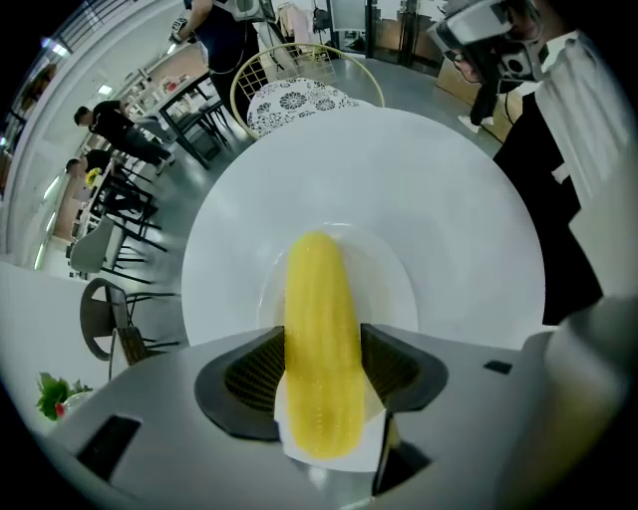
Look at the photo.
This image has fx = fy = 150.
<question>Using depth, how far is the plate at x=401, y=279 from the corn cob at x=320, y=339?</question>
<answer>About 8 cm.</answer>
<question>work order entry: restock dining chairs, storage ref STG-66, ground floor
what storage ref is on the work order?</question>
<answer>the storage ref is STG-66.</answer>
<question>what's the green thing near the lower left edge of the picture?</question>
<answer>it looks like a bunch of leafy greens or a plant.</answer>
<question>Give me the depth of the spot at pixel x=431, y=255.</question>
<answer>About 12 cm.</answer>
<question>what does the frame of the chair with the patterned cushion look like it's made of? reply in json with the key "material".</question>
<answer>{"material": "metal"}</answer>
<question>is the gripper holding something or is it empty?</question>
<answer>it's holding something between its jaws.</answer>
<question>What is the depth value of the spot at pixel x=305, y=150?</question>
<answer>About 17 cm.</answer>
